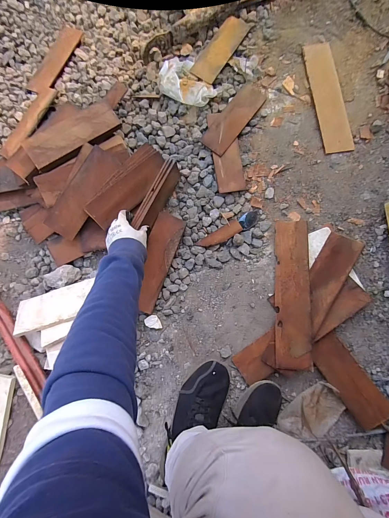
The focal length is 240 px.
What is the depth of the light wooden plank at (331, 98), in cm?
70.3
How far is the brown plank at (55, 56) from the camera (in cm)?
74.1
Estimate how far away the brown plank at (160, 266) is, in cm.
61.9
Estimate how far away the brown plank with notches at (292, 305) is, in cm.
58.5
